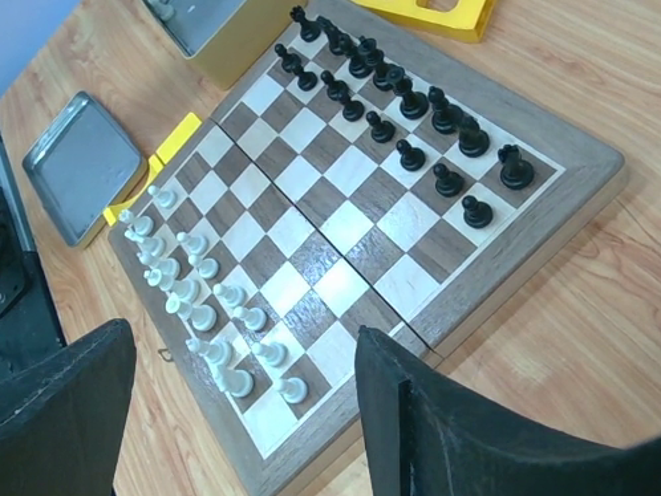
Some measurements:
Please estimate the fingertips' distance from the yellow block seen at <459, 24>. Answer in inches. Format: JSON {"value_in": 13.3}
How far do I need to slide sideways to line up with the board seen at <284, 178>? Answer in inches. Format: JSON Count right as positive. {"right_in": 0.8}
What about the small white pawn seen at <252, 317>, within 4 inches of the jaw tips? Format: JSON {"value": false}
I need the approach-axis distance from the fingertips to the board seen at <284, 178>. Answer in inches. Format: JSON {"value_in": 9.4}
